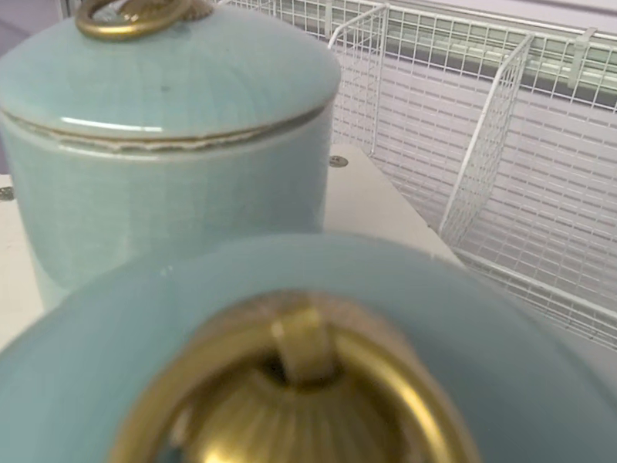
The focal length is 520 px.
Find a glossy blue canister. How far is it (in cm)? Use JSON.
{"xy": [166, 108], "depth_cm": 9.6}
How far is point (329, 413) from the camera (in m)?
0.072
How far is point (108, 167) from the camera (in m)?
0.098
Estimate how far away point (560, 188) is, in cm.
40.3
